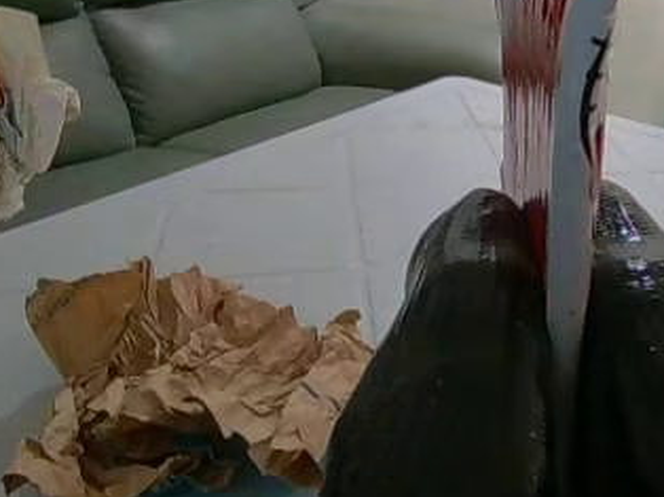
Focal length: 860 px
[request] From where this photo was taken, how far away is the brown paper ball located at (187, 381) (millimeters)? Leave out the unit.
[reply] 324
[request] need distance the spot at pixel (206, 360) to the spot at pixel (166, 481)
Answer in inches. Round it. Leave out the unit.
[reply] 2
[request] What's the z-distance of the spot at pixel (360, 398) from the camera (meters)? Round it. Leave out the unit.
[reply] 0.07
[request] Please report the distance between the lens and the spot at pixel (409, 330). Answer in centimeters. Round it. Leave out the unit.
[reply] 7
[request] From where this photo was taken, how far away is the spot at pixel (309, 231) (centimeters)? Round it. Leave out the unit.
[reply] 52
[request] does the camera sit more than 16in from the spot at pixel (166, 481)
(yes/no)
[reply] no
